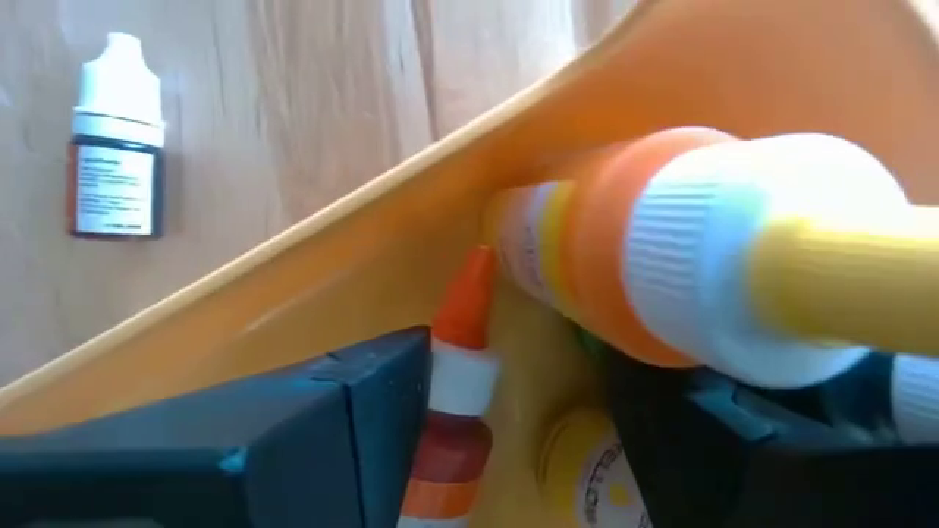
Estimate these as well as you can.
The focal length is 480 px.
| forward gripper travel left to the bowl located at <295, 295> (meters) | 0.014 |
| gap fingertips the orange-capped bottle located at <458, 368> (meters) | 0.018 |
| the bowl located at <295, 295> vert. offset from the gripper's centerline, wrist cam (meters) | up by 0.006 |
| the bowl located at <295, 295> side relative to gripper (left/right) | left |
